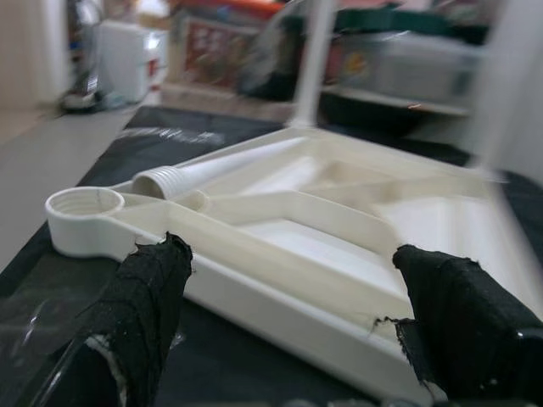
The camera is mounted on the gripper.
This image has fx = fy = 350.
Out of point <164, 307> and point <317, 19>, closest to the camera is point <164, 307>.
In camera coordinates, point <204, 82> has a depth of 111.0 cm.
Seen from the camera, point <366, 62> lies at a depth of 88.8 cm.
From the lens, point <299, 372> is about 21.1 cm away.
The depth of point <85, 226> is 25.8 cm.
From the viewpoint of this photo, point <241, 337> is 22.9 cm away.
